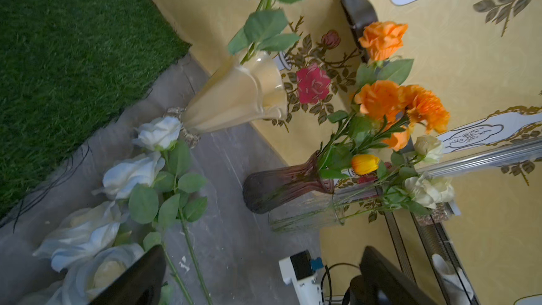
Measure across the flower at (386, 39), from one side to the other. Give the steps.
Physical size ≈ 5.5 cm
Opposite edges: (375, 22), (395, 51)
Size in pixels = sqrt((395 - 375)^2 + (51 - 22)^2) = 35 px
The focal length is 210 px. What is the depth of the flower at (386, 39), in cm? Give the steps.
Depth = focal length * physical size / size in pixels = 210 * 5.5 / 35 = 33.0 cm
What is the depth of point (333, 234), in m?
0.905
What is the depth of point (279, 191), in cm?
51.1
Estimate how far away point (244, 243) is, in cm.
49.5
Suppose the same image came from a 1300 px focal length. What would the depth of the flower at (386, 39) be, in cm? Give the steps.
Depth = focal length * physical size / size in pixels = 1300 * 5.5 / 35 = 204.3 cm
